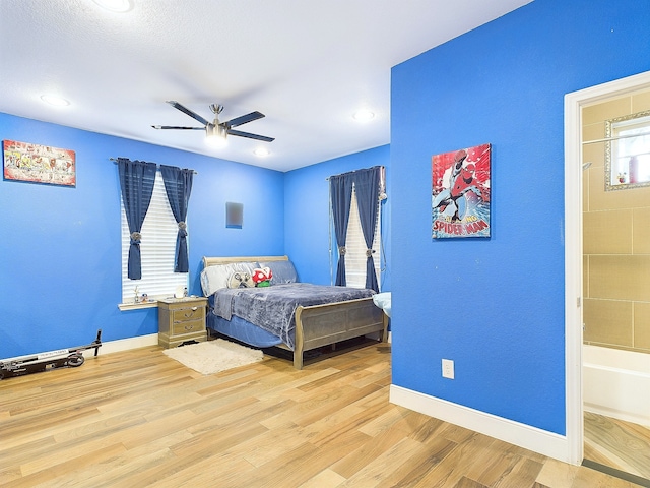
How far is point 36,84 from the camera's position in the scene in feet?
9.58

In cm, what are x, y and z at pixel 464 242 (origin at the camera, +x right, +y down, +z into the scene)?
(95, -1, 232)

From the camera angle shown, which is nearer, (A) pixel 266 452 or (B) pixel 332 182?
(A) pixel 266 452

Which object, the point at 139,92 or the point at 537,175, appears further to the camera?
the point at 139,92

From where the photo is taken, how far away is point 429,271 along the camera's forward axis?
2.49m

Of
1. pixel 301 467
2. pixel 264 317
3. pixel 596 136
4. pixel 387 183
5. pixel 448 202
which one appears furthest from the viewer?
pixel 387 183

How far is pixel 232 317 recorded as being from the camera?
441cm

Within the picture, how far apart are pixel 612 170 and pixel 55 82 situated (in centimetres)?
476

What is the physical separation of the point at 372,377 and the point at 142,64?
3.30 metres

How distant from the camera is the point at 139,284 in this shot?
446 cm

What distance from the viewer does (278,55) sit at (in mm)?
2541

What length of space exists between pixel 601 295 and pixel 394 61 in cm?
259

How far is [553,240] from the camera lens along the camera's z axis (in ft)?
6.42

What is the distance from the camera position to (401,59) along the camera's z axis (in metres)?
2.60

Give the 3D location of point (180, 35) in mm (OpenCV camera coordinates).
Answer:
(-964, -1391, 2275)

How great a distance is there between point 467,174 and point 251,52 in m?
1.78

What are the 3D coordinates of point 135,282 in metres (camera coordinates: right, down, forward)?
(-2.45, 0.49, 4.43)

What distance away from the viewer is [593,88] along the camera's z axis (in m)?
1.81

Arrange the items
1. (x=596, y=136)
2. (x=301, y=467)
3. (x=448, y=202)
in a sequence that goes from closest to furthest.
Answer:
(x=301, y=467) < (x=448, y=202) < (x=596, y=136)

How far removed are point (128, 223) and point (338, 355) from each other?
3.08 meters

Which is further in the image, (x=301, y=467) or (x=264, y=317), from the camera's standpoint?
(x=264, y=317)

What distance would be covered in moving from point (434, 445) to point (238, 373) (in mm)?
2038

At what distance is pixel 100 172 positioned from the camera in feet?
13.6
